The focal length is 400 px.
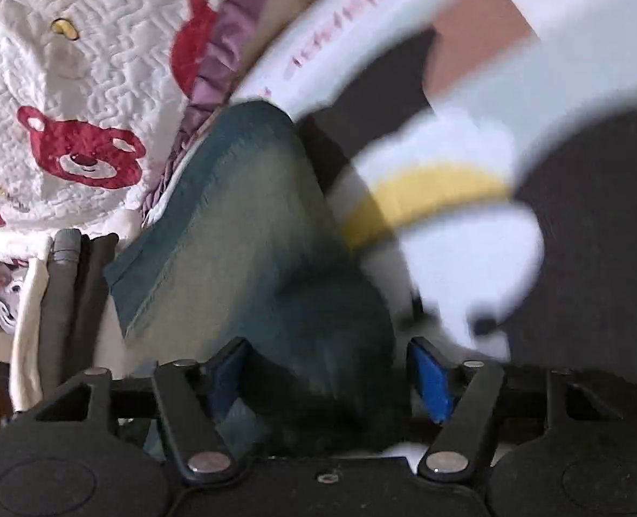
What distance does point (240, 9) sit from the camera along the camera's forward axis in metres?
0.359

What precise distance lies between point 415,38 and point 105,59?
411 mm

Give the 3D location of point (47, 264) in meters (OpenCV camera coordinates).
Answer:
(-0.440, 0.012, 0.542)

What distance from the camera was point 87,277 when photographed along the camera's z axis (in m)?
0.575

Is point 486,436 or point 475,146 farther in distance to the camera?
point 475,146

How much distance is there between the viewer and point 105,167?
1.943 ft

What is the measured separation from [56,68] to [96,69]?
0.211 feet

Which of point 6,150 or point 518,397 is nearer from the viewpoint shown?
point 518,397

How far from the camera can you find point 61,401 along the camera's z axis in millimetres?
72

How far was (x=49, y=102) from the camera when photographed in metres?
0.452

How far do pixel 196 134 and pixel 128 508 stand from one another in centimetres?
54.2

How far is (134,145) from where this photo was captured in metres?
0.548

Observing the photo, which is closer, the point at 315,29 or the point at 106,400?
the point at 106,400

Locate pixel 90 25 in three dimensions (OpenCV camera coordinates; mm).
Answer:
(-270, -270, 352)

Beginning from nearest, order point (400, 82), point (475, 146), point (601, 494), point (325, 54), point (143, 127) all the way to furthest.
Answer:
point (601, 494) → point (475, 146) → point (400, 82) → point (325, 54) → point (143, 127)

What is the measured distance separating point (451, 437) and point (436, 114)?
131 millimetres

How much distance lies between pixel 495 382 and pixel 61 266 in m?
0.656

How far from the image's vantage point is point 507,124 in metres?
0.124

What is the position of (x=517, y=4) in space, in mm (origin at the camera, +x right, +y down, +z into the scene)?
(82, -105, 126)

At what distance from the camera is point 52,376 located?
1.551 feet

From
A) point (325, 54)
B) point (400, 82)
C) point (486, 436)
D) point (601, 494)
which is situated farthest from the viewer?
point (325, 54)

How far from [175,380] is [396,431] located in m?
0.071

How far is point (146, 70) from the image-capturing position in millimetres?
425
